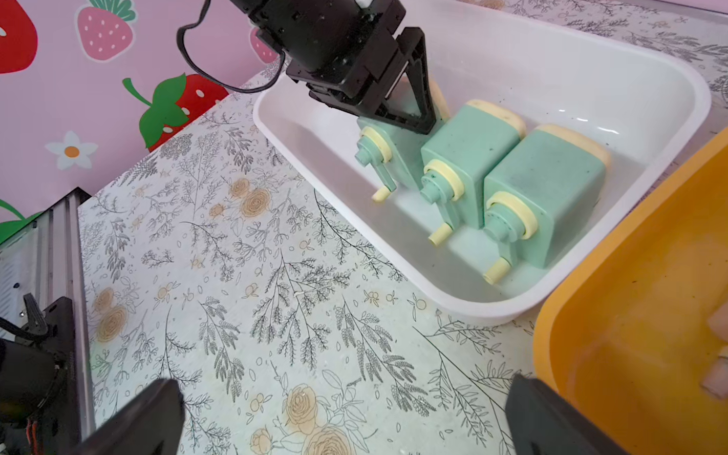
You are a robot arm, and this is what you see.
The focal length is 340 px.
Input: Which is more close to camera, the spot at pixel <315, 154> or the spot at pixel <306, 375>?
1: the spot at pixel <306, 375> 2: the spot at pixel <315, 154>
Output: 1
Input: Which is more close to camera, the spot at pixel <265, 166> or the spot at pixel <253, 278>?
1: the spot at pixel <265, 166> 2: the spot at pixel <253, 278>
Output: 2
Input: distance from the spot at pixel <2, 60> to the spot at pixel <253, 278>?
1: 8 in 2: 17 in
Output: 2
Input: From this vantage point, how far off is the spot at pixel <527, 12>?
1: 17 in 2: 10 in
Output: 1
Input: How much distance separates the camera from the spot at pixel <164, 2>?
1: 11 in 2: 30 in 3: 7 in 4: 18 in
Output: 4
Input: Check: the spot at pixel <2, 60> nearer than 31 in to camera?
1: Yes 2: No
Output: 1
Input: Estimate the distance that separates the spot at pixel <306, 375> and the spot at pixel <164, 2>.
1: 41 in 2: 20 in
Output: 2
